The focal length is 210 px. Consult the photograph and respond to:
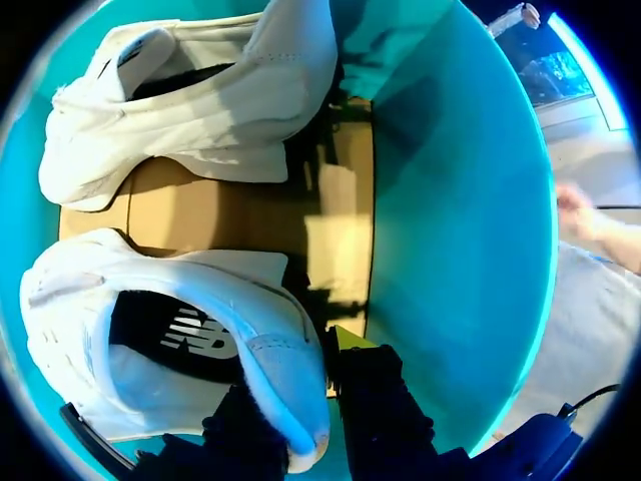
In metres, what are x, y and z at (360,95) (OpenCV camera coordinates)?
(0.038, -0.137, 0.156)

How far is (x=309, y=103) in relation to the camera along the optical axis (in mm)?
83

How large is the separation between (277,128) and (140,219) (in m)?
0.136

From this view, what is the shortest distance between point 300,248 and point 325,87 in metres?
0.108

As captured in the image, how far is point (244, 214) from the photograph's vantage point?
5.77 inches

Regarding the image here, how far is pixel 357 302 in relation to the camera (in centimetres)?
16.4

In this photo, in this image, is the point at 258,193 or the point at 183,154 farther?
the point at 258,193

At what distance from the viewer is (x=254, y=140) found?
0.100 metres

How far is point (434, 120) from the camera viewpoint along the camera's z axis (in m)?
0.088

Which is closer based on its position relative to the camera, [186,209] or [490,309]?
[490,309]

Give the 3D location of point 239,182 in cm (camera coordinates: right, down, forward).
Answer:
(-5.9, -4.6, 14.5)

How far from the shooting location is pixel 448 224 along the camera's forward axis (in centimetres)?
8.6

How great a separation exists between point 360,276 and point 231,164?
0.408 feet

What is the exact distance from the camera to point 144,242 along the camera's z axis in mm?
130

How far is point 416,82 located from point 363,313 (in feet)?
0.580

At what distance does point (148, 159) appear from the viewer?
0.416 feet

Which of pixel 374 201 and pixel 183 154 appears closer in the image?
pixel 183 154
